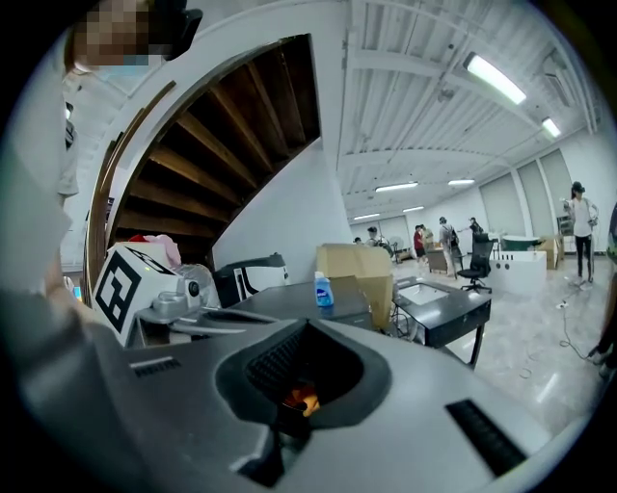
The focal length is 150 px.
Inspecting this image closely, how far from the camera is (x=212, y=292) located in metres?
0.655

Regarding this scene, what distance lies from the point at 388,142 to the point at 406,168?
3.886ft

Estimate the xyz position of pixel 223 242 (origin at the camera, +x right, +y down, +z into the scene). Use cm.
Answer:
(-103.9, -7.1, 156.5)

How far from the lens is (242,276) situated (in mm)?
1134

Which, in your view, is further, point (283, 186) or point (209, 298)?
point (283, 186)

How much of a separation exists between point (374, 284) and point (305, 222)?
42.63 inches

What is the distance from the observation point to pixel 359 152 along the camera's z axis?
2.135 m

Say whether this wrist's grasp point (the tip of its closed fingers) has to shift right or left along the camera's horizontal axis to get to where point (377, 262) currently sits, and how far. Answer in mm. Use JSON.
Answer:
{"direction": "right", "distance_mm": 463}

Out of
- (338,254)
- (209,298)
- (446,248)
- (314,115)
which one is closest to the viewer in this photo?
(209,298)

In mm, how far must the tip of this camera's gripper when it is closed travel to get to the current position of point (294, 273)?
1615

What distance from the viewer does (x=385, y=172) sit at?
2.870 m

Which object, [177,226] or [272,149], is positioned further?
[272,149]

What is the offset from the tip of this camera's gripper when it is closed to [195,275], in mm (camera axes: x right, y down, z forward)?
(-564, 84, 493)

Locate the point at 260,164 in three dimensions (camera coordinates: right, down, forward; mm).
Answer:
(-526, -880, 1351)

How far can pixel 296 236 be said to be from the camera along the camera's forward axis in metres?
1.682

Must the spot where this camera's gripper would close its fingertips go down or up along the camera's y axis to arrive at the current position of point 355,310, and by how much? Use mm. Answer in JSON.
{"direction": "down", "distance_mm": 106}

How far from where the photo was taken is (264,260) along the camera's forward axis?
45.58 inches

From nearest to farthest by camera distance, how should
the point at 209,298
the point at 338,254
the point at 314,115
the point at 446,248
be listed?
the point at 209,298, the point at 338,254, the point at 314,115, the point at 446,248

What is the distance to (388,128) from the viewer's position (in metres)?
1.580

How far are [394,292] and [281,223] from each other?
131.7cm

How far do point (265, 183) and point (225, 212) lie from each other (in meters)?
0.572

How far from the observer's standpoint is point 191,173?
32.61 inches

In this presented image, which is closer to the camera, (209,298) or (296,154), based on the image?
(209,298)

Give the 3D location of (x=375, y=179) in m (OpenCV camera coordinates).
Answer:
(1.550, -1.655, 3.143)

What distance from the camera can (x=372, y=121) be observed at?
1.463 metres

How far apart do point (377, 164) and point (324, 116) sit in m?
1.591

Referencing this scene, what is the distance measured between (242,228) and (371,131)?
7.185 ft
